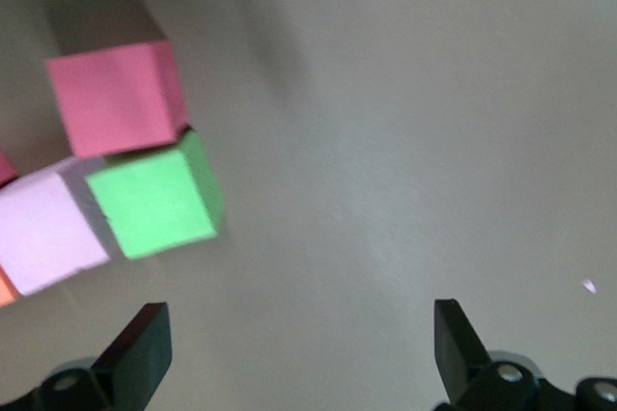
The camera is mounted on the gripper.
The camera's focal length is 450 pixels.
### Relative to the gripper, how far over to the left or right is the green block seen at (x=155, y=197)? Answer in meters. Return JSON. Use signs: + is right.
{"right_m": -0.099}

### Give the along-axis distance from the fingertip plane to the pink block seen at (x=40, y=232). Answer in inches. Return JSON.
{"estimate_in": 4.5}

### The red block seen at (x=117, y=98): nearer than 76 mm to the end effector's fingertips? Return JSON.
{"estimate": false}

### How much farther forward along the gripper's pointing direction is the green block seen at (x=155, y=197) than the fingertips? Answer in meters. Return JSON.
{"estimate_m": 0.120}

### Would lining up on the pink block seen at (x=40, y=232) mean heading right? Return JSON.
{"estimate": false}

